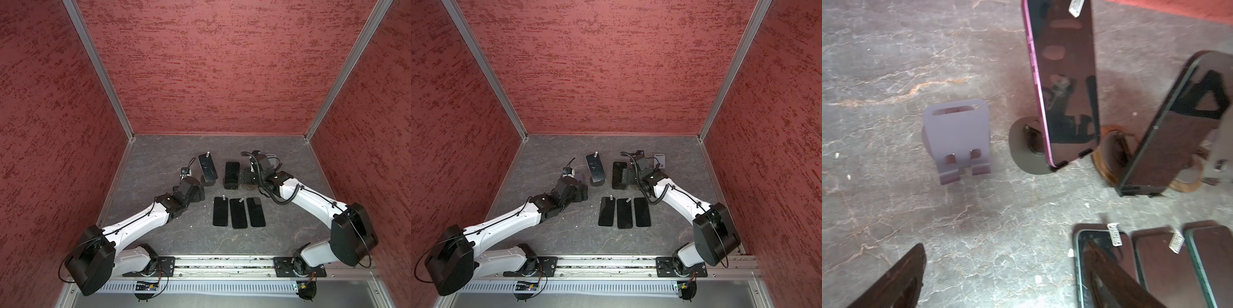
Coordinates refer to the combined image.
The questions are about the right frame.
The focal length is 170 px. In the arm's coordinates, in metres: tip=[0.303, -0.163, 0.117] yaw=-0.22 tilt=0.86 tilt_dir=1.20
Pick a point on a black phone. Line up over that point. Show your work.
Black phone: at (1181, 125)
Going straight down, the gripper lands at: (986, 240)
Offset right in the picture ≈ 0.183 m
Offset up in the picture ≈ 0.098 m
Picture right, in the arm's axes = (cos(yaw), sin(yaw)) = (cos(-0.22), sin(-0.22)) = (0.976, -0.218)
Picture up, in the arm's axes = (-sin(yaw), cos(yaw)) = (0.218, 0.976)
Move = offset right * picture right + offset up * picture up = 0.183 * (0.976, -0.218) + 0.098 * (0.218, 0.976) = (0.200, 0.056) m
New position = tip + move = (0.303, -0.163) + (0.200, 0.056) = (0.503, -0.107) m
Distance to move = sqrt(0.200^2 + 0.056^2) = 0.208 m
Lined up before the move (within 0.02 m)? 0.208 >= 0.02, so no
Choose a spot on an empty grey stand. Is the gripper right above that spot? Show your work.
Empty grey stand: at (957, 133)
Going straight down, the gripper lands at: (986, 240)
Offset right in the picture ≈ -0.036 m
Offset up in the picture ≈ 0.091 m
Picture right, in the arm's axes = (cos(yaw), sin(yaw)) = (cos(-0.22), sin(-0.22)) = (0.976, -0.218)
Picture up, in the arm's axes = (-sin(yaw), cos(yaw)) = (0.218, 0.976)
Move = offset right * picture right + offset up * picture up = -0.036 * (0.976, -0.218) + 0.091 * (0.218, 0.976) = (-0.015, 0.097) m
New position = tip + move = (0.303, -0.163) + (-0.015, 0.097) = (0.288, -0.066) m
Distance to move = sqrt((-0.015)^2 + 0.097^2) = 0.098 m
Lined up (within 0.02 m)? 0.098 >= 0.02, so no
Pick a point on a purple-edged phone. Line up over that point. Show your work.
Purple-edged phone: at (1066, 80)
Going straight down, the gripper lands at: (986, 240)
Offset right in the picture ≈ 0.062 m
Offset up in the picture ≈ 0.130 m
Picture right, in the arm's axes = (cos(yaw), sin(yaw)) = (cos(-0.22), sin(-0.22)) = (0.976, -0.218)
Picture up, in the arm's axes = (-sin(yaw), cos(yaw)) = (0.218, 0.976)
Move = offset right * picture right + offset up * picture up = 0.062 * (0.976, -0.218) + 0.130 * (0.218, 0.976) = (0.089, 0.113) m
New position = tip + move = (0.303, -0.163) + (0.089, 0.113) = (0.392, -0.050) m
Distance to move = sqrt(0.089^2 + 0.113^2) = 0.144 m
Lined up before the move (within 0.02 m)? 0.144 >= 0.02, so no
